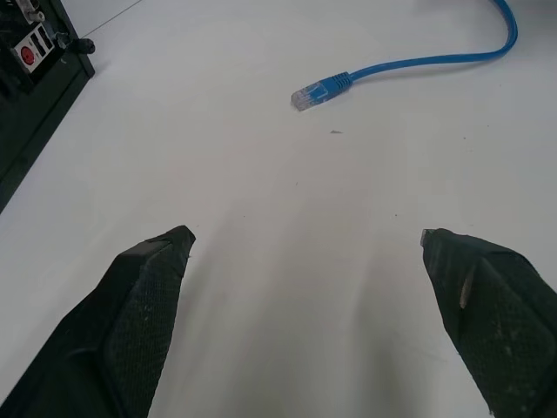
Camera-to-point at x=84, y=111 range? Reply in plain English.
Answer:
I'd estimate 8.9 in.
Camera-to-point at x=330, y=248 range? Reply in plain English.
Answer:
I'd estimate 5.9 in.
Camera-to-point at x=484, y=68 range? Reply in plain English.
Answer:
I'd estimate 8.4 in.
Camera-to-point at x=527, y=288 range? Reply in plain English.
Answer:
I'd estimate 2.5 in.
